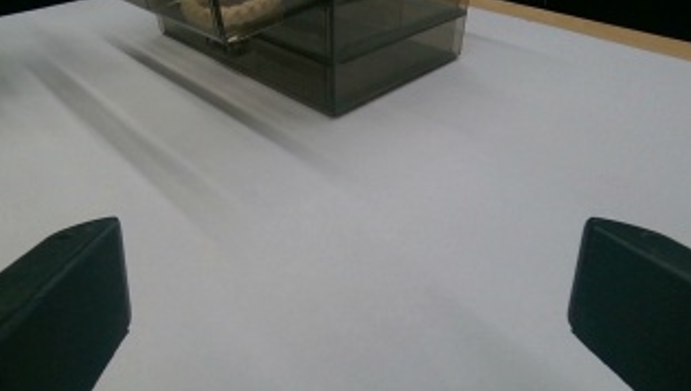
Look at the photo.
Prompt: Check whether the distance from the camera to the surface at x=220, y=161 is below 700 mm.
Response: Yes

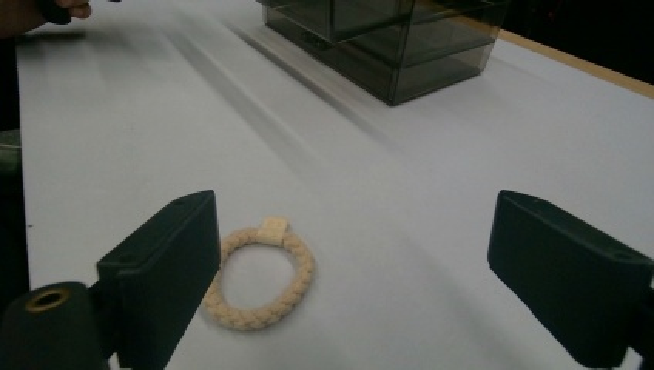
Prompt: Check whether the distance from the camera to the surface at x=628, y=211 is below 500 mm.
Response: Yes

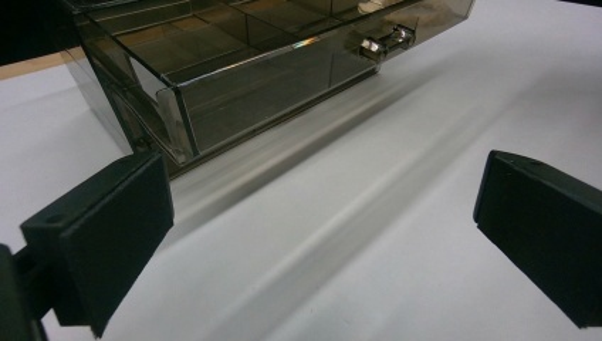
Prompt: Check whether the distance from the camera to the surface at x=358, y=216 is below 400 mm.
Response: Yes

